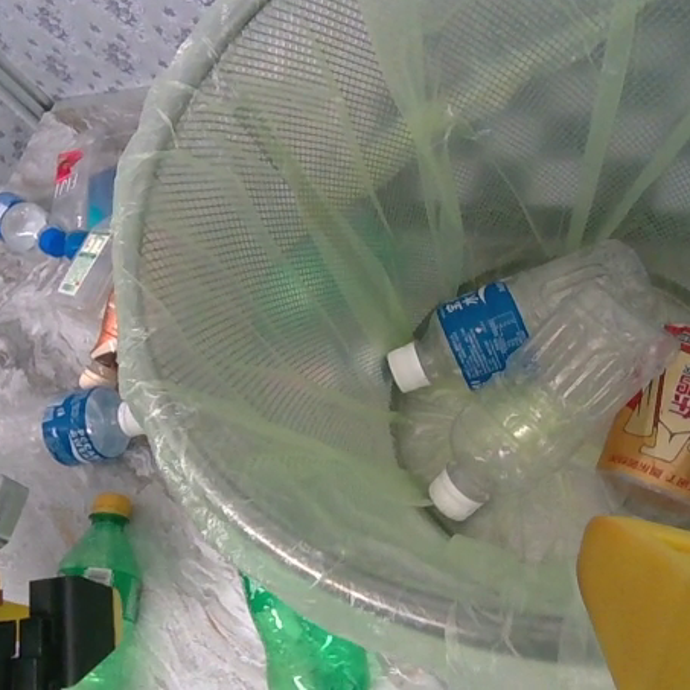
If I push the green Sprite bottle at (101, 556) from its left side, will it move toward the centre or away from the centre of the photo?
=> toward the centre
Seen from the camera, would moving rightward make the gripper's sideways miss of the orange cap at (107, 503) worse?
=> yes
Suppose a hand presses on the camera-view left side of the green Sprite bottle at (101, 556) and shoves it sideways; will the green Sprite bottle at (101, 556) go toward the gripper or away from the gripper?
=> toward the gripper
